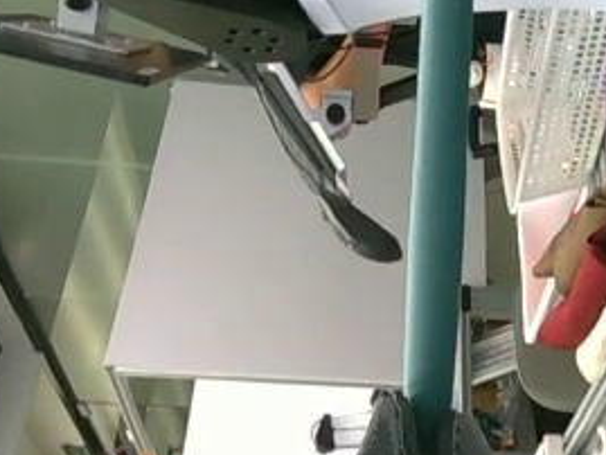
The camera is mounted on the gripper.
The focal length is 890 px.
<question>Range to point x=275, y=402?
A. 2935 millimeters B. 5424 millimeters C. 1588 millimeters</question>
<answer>A</answer>
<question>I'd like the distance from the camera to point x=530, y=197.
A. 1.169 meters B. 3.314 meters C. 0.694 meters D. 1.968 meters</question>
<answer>A</answer>
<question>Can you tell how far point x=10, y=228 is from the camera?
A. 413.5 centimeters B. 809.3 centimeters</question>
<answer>A</answer>
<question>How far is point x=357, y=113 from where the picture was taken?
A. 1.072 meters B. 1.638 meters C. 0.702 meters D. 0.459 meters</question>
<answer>A</answer>
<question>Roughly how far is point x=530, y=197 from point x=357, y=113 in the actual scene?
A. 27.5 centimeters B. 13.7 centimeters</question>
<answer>A</answer>
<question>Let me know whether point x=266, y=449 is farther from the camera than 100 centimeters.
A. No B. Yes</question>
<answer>B</answer>
